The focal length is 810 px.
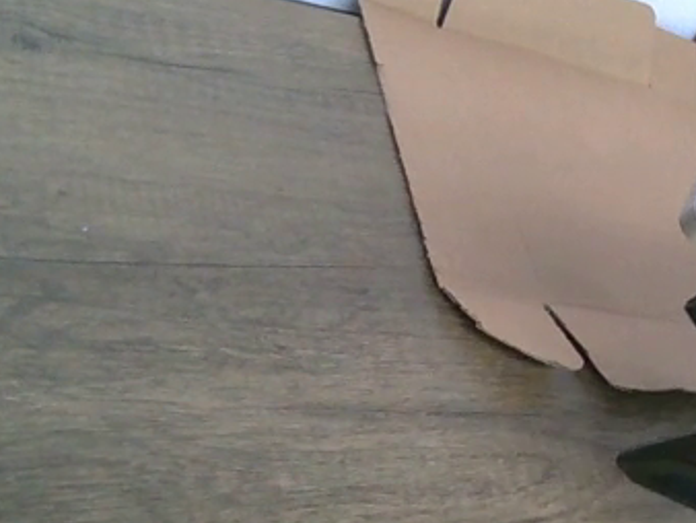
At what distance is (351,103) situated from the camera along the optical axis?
0.452 meters

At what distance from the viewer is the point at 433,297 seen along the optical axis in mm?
362

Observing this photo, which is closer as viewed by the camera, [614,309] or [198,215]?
[198,215]

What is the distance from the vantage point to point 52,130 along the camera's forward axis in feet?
1.154

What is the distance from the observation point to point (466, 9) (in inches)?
22.15

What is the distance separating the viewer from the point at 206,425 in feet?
0.899

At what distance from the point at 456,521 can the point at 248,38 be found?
0.297 metres

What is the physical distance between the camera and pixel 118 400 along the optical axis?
270mm

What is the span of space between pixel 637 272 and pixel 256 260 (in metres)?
0.220

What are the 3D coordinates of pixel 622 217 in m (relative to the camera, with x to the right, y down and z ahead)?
(0.164, -0.026, 0.472)

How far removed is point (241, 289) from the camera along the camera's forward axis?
0.324 meters

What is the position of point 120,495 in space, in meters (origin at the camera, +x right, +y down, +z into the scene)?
(-0.069, 0.071, 0.246)

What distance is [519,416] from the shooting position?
1.075 ft

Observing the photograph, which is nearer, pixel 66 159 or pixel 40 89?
pixel 66 159

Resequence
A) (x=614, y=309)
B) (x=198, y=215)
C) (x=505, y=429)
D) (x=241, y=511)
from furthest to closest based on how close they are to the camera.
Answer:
(x=614, y=309), (x=198, y=215), (x=505, y=429), (x=241, y=511)

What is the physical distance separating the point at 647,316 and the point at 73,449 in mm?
291

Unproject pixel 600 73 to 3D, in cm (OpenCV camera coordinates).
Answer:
(19.1, -14.2, 60.6)

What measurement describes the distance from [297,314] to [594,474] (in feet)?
0.452

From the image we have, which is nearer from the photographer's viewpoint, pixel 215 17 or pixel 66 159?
pixel 66 159

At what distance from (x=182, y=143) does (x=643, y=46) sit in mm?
397

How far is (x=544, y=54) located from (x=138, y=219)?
14.44 inches

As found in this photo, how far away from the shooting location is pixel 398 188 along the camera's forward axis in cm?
41.2

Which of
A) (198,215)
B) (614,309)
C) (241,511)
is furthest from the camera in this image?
(614,309)
